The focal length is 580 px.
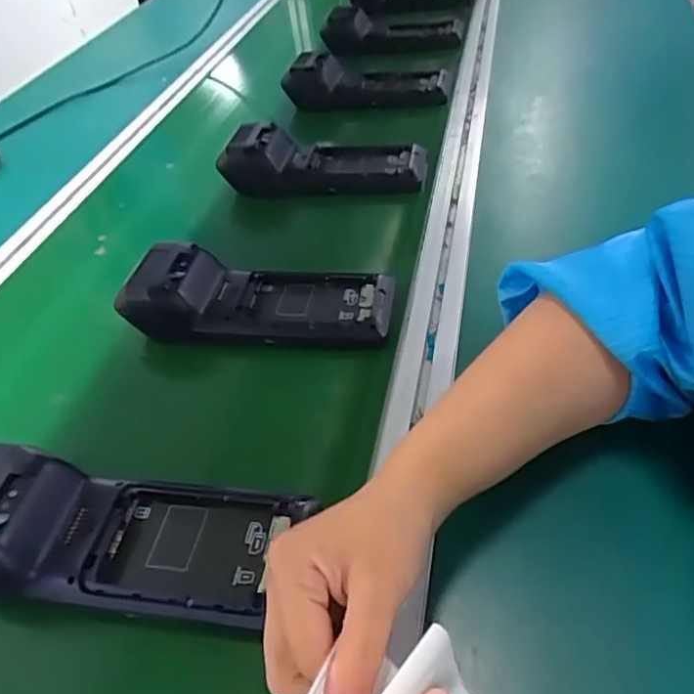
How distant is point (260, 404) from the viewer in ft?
1.62

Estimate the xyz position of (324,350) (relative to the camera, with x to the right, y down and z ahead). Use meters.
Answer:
(-0.018, 0.003, 0.464)

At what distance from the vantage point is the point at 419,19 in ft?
3.02

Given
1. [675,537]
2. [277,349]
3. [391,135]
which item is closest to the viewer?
[675,537]

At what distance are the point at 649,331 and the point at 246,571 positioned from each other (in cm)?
25.5

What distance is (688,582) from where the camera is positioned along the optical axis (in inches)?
12.17

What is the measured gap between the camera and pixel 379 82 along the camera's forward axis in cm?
75.7

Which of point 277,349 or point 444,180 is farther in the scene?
point 444,180

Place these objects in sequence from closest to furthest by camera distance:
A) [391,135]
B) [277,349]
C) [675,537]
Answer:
[675,537] < [277,349] < [391,135]

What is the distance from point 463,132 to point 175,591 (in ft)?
1.89

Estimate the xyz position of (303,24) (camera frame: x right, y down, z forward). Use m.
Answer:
(-0.097, -0.720, 1.296)

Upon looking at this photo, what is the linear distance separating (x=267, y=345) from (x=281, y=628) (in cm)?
25.9

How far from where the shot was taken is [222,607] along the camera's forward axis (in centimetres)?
31.1

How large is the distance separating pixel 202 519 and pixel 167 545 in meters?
0.02

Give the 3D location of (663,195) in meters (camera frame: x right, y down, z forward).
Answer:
(0.703, -0.336, 1.285)

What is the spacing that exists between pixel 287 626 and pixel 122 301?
0.32 m

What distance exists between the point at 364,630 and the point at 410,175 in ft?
1.56

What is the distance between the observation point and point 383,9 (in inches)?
35.42

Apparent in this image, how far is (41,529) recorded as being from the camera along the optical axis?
1.110ft

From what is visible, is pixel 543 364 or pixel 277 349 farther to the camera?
pixel 277 349

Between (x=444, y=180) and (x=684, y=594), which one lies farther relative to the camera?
(x=444, y=180)

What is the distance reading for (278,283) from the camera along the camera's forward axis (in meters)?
0.50

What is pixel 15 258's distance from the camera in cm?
63.8
